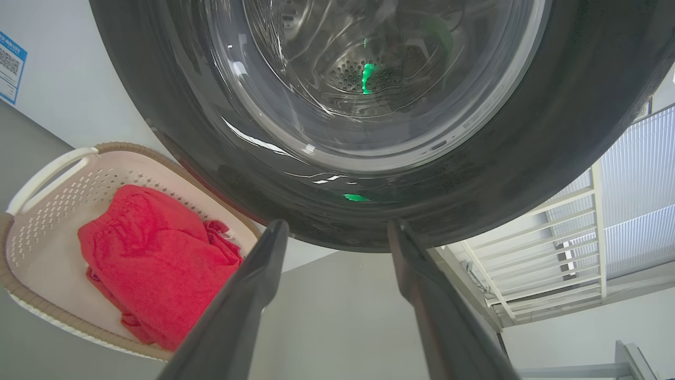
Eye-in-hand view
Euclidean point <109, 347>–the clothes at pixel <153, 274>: 105 millimetres
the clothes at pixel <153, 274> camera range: 343 millimetres
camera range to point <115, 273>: 333 millimetres
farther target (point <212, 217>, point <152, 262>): point <212, 217>
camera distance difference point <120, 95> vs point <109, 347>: 65 millimetres
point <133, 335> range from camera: 350 millimetres
